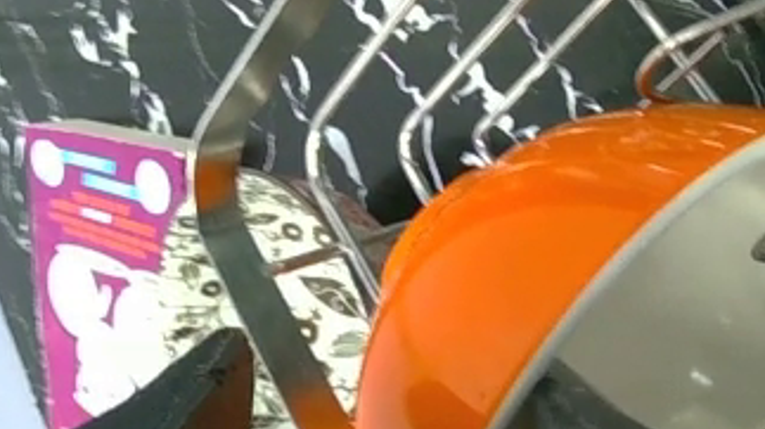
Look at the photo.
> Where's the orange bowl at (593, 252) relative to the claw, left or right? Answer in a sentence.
The lateral correction needed for the orange bowl is to the right.
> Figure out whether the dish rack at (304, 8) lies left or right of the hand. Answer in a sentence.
Aligning the TCP with the dish rack requires a shift to the left.
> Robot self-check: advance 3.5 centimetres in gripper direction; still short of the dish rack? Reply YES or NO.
YES
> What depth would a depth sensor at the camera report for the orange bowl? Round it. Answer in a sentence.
The distance from the camera to the orange bowl is 13 centimetres.
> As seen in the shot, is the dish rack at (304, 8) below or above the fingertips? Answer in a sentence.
The dish rack at (304, 8) appears above the fingertips in the shot.
